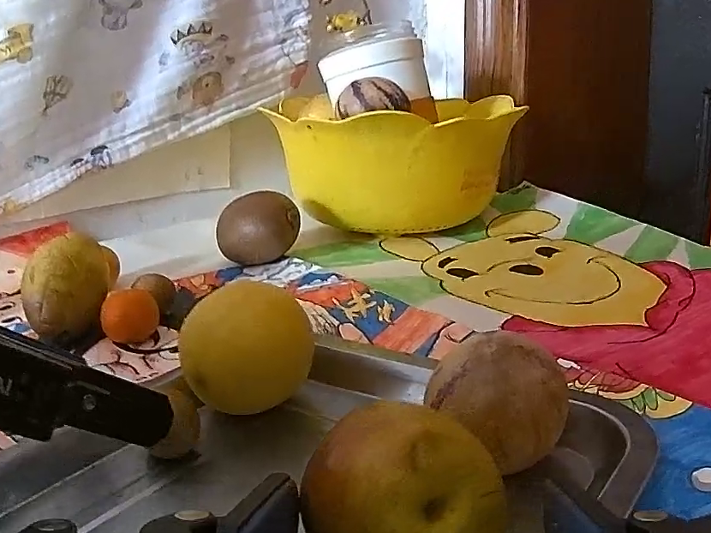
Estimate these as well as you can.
Query: One person says the yellow fruit seen at (244, 340) is left of the yellow-brown oval fruit seen at (497, 379) in the camera view; another says right. Which word did the correct person use: left or right?
Result: Left.
Query: If the yellow fruit seen at (244, 340) and the yellow-brown oval fruit seen at (497, 379) were swept leftward together in the camera's view, which of the yellow-brown oval fruit seen at (497, 379) or the yellow fruit seen at (244, 340) would be at the back, liable to be bumped from behind?
Result: The yellow-brown oval fruit.
